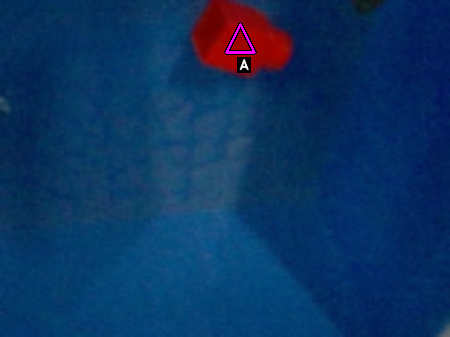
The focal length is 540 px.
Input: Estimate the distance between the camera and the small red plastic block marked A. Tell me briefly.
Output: Estimated at 12.5 in.
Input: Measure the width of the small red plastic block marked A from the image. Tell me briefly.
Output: 1.7 in
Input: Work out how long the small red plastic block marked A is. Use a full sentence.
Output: I make the small red plastic block marked A about 2.5 in.
